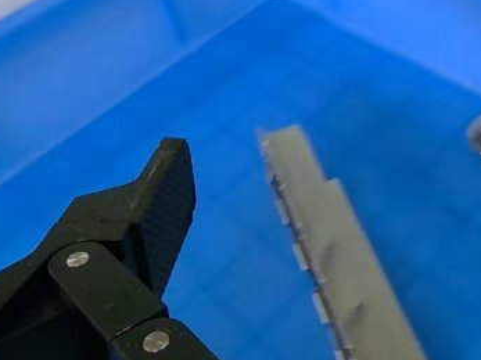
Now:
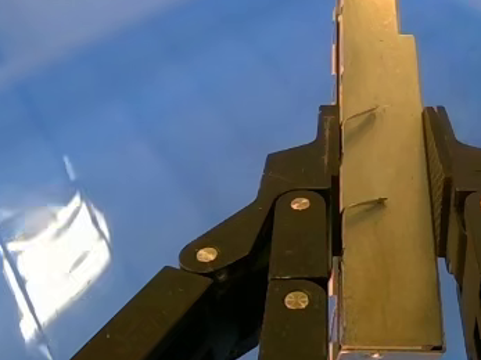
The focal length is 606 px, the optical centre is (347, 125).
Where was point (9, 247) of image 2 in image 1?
hidden
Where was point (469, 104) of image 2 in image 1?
[396, 137]
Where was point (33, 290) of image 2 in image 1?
hidden
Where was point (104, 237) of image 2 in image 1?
hidden
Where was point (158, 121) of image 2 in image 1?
hidden
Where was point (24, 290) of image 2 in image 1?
out of view
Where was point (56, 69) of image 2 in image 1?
[41, 170]
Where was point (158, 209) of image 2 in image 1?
hidden
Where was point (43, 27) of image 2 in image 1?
[25, 135]
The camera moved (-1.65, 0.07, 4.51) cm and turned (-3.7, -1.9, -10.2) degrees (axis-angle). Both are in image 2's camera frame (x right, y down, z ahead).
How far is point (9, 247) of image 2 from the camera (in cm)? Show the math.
In image 1: hidden, so can't triangulate
Depth by eye ≈ 21.5 cm
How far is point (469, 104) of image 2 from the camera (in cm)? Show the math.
In image 1: (396, 137)
Lens distortion: small
With the camera's turn undone = (396, 137) rotated by (3.7, 1.9, 10.2) degrees = (417, 108)
Disparity in x = 417 − 469 = -52 px
Pixels from centre = 417 − 347 = 70 px
Depth = (focal length × move right − pixels from centre × move ahead) / disparity = (606 × (-1.65) − 70 × 4.51) / (-52) = (-999.9 − 315.7) / (-52) = -1315.6 / (-52) = 25.3 cm
